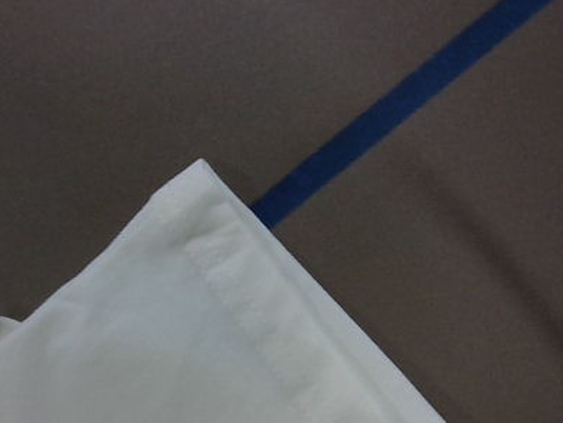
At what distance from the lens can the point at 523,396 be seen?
0.650 feet

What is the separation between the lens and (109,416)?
202 millimetres

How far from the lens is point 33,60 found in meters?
0.215

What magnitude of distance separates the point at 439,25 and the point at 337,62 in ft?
0.106

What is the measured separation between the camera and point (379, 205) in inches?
8.04

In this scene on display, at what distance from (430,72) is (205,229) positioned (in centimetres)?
8.4

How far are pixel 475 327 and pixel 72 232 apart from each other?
0.130 metres

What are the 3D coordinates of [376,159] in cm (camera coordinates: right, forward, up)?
(2.9, 20.5, 1.6)

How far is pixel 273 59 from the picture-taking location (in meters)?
0.209

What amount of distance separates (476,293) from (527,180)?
0.037 metres

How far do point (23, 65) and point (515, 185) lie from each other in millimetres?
160

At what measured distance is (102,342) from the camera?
0.203 m

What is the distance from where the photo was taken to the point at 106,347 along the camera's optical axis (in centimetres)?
20.2

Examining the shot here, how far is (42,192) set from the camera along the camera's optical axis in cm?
21.3

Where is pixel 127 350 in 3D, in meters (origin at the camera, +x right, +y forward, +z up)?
(-0.048, 0.202, -0.043)

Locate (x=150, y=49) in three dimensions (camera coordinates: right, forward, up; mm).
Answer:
(-42, 212, 52)

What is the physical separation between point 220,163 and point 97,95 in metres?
0.046

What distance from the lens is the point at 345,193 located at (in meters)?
0.205
